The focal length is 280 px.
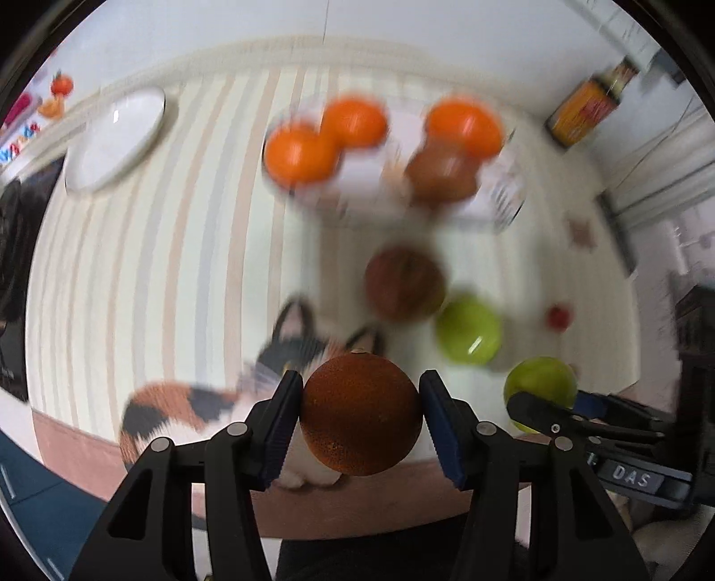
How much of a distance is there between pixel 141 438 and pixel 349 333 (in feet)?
0.783

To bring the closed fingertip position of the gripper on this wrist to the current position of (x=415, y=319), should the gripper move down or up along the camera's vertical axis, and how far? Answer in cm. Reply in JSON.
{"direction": "up", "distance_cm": 2.3}

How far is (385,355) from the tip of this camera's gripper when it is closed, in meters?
0.104

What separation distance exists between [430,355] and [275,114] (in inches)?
12.24

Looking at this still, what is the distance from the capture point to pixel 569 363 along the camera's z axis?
0.867 feet

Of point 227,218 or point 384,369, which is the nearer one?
point 384,369

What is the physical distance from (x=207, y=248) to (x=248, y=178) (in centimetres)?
8.1

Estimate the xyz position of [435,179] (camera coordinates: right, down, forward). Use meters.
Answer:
(0.062, -0.102, 0.202)

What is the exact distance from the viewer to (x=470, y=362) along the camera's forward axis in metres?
0.196

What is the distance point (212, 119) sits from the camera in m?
0.240

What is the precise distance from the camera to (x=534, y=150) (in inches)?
12.26

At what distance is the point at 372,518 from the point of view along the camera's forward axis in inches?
8.10

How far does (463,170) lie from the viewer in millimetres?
199

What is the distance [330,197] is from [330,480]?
0.838 ft

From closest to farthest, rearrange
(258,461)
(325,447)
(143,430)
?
(258,461) → (325,447) → (143,430)

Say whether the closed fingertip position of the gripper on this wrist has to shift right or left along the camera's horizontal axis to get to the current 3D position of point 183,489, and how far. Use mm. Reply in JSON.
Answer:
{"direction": "left", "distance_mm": 51}

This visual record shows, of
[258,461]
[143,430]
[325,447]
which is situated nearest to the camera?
[258,461]

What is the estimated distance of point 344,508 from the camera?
8.04 inches

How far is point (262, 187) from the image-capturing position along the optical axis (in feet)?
0.778

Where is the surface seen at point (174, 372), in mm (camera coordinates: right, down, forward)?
(-167, 62, 200)

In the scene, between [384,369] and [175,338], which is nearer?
[384,369]

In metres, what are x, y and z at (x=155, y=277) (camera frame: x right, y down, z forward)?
(-0.195, -0.025, 0.209)

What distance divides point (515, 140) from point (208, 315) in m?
0.455

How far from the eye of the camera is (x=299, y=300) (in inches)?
8.97

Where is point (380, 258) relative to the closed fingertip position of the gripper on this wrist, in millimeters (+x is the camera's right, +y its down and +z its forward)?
(15, -67, 61)

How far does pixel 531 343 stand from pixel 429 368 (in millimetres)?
129

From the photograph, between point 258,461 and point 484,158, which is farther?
point 484,158
